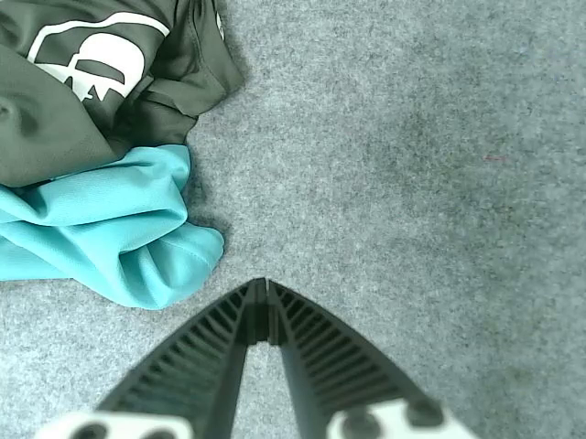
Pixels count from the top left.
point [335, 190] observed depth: 27 centimetres
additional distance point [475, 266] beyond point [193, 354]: 17 centimetres
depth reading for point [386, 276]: 27 centimetres
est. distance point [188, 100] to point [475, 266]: 21 centimetres
